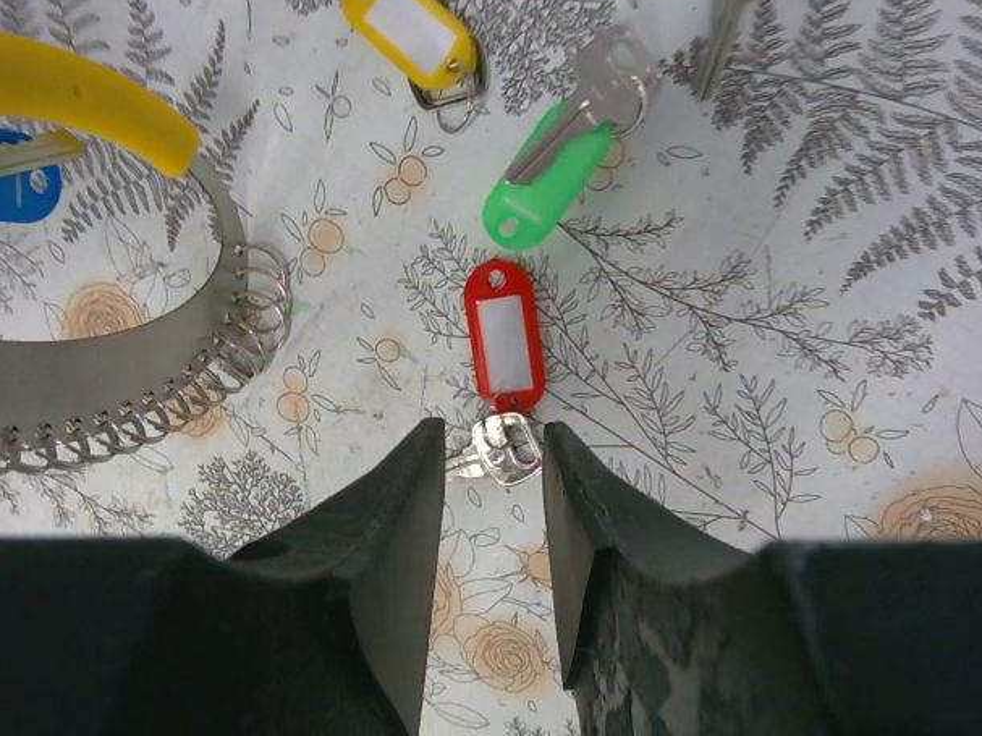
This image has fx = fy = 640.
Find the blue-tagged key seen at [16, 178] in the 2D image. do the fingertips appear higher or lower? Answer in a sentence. The fingertips are lower in the 2D image.
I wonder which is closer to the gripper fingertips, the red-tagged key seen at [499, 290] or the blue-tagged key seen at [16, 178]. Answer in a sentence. The red-tagged key sits closer.
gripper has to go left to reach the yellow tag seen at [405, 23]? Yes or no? yes
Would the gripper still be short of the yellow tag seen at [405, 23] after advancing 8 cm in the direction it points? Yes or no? yes
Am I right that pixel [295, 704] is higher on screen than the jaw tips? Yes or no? No.
